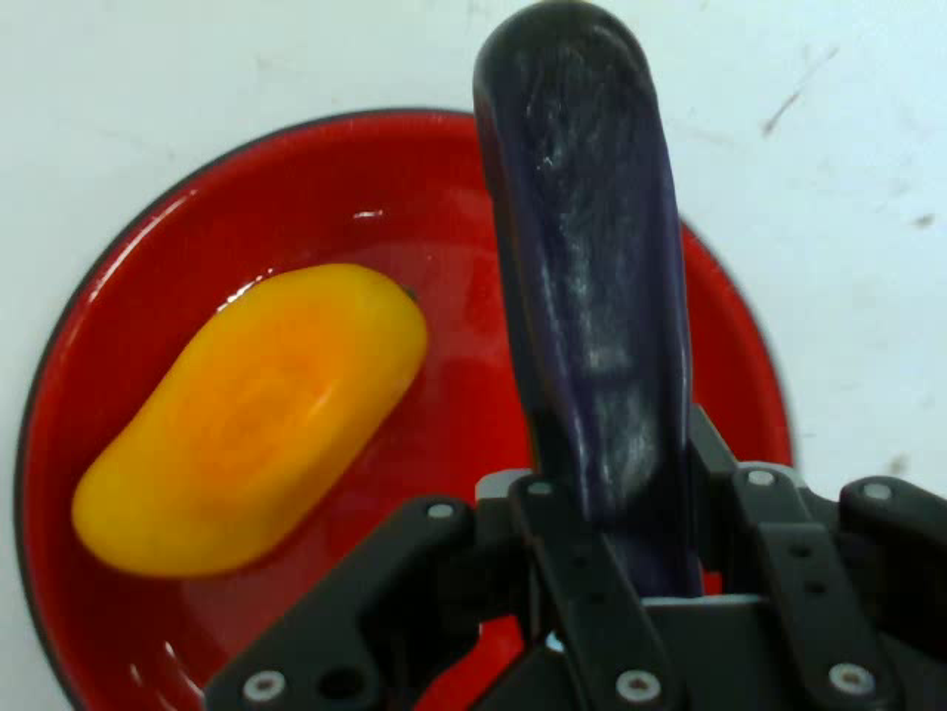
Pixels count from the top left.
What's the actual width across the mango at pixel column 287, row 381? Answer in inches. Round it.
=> Approx. 2 inches
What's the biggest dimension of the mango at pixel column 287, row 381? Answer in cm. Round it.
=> Approx. 11 centimeters
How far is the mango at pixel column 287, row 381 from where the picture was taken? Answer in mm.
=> Approx. 255 millimeters
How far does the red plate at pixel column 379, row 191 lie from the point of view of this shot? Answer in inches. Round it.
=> Approx. 12 inches
